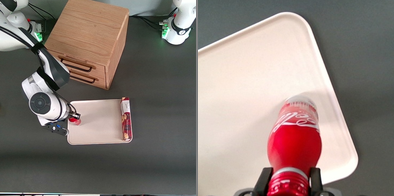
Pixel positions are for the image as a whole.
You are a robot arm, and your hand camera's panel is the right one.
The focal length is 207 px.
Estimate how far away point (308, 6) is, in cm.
27.1
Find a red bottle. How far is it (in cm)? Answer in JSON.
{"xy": [295, 141], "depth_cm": 17.1}
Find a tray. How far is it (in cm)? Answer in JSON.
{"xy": [207, 108], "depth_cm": 31.2}
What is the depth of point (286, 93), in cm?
30.2
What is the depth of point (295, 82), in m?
0.30
